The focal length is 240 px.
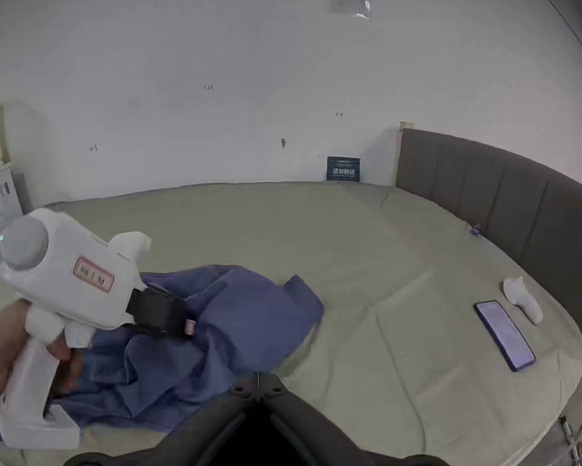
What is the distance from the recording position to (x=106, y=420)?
0.512 feet

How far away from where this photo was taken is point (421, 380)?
249 millimetres

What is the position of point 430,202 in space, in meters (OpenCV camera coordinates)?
(0.542, -0.134, 0.856)

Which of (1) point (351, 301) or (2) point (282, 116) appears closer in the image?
(1) point (351, 301)

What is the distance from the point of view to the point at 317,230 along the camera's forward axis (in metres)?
0.617

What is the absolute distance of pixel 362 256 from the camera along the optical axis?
508mm

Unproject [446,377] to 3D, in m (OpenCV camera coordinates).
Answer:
(0.221, 0.183, 0.249)

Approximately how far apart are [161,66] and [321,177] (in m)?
0.946

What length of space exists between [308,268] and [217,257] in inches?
7.29

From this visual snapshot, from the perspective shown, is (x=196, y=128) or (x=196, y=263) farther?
(x=196, y=128)

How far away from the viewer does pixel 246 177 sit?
45.08 inches

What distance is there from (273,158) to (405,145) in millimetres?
643

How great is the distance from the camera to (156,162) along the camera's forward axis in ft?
3.385

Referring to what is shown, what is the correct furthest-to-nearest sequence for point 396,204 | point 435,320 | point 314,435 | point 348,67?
point 348,67, point 396,204, point 435,320, point 314,435

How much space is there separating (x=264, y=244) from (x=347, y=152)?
2.752 ft

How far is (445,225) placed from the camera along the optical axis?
66.2cm

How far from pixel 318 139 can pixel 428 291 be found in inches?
35.95

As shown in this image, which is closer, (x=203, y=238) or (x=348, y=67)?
(x=203, y=238)

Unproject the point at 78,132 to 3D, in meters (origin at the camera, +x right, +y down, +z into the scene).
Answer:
(-1.059, -0.582, 0.868)

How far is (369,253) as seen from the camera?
0.520 meters

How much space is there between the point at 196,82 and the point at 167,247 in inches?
33.27

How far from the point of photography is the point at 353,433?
7.57 inches

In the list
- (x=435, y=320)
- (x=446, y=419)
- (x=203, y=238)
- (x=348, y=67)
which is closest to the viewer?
(x=446, y=419)
